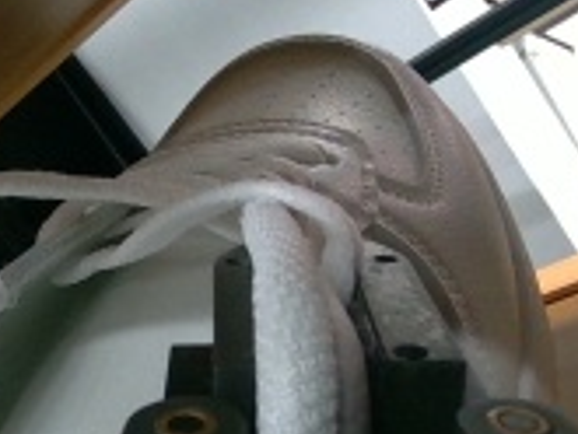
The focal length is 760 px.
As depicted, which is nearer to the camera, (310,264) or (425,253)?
(310,264)

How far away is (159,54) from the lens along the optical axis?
179.0 centimetres

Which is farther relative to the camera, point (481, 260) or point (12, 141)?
point (12, 141)

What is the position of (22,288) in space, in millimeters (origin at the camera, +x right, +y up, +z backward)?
(-44, -12, -122)

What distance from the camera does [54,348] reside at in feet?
0.431

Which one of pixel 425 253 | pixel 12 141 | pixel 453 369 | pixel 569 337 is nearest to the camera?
pixel 453 369

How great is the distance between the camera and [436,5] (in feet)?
5.524

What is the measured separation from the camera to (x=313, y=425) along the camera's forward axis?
7.4cm

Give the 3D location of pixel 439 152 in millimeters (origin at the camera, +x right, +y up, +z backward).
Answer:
(33, 14, -175)

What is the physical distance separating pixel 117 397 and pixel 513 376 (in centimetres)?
8.0

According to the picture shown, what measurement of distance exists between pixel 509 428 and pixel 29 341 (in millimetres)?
81

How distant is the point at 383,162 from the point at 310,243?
66mm

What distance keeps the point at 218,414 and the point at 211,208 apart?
0.059 meters

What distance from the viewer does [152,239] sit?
135 millimetres

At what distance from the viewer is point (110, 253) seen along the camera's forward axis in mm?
136

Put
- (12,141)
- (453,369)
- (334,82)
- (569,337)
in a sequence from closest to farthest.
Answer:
(453,369)
(334,82)
(569,337)
(12,141)

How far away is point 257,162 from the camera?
0.507 feet

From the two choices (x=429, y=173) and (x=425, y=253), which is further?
(x=429, y=173)

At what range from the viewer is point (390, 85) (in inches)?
7.40

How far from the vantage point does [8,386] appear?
0.117 meters

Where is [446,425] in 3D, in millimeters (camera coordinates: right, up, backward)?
(16, -22, -80)

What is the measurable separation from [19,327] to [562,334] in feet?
0.624

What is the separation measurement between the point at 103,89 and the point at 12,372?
1.803m
